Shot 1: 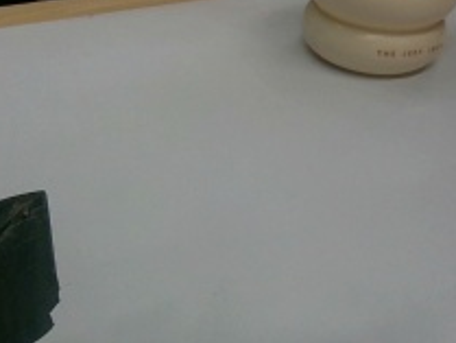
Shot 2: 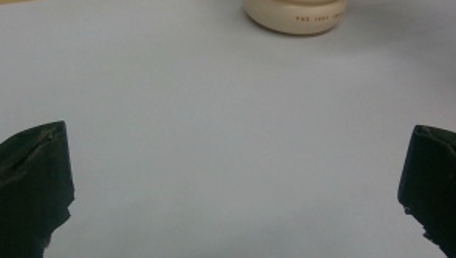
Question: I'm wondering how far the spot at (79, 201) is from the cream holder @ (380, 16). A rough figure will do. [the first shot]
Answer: 0.21 m

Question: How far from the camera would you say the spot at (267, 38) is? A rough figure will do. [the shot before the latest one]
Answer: It's 0.37 m away.

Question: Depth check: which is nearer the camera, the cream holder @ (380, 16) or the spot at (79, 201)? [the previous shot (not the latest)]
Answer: The spot at (79, 201) is in front.

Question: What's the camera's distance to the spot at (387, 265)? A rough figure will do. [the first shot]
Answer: Around 0.20 m.

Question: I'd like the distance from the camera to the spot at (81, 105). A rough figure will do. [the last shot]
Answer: I'd estimate 0.23 m.

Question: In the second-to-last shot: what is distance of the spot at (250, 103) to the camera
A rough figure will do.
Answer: I'd estimate 0.30 m.

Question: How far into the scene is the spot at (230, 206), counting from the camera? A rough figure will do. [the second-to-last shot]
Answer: 0.23 m, roughly.

